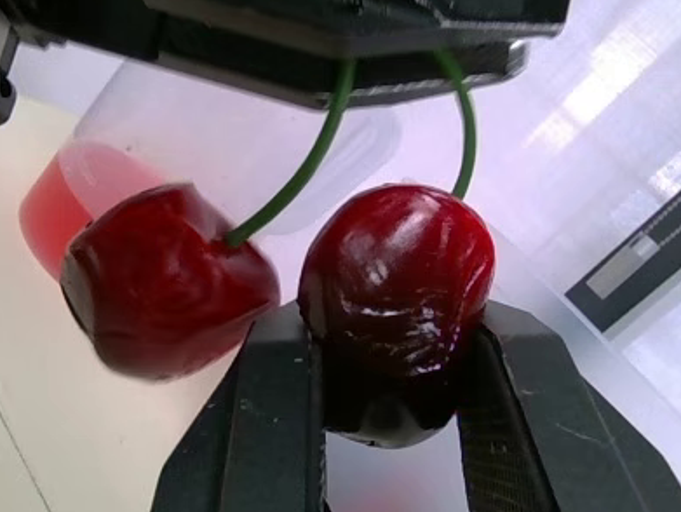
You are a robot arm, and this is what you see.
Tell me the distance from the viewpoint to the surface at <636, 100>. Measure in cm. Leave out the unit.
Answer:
72.2
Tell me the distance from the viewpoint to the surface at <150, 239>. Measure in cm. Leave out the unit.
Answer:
9.3
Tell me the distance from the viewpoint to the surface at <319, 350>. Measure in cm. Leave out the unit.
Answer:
8.1
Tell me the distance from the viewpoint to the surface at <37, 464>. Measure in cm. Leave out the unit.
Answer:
34.8
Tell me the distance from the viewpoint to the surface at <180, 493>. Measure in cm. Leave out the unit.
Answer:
6.2
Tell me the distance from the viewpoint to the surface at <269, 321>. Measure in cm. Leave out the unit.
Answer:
8.9
